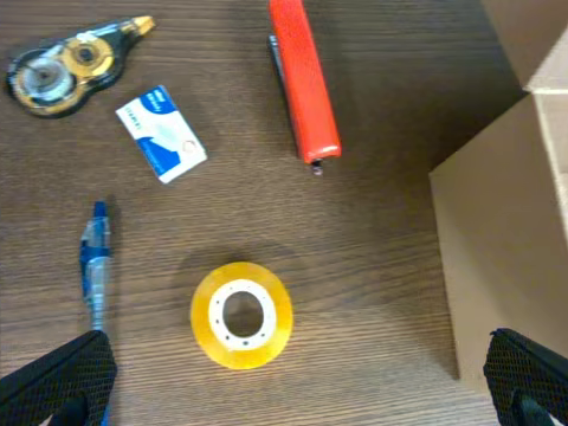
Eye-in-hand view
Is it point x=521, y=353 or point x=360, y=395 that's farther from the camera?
point x=360, y=395
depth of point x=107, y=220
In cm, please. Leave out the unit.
22.7
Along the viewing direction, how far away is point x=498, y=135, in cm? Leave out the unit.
17.7
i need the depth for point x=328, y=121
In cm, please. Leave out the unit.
22.1
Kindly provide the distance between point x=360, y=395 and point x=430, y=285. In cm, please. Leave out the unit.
7.8
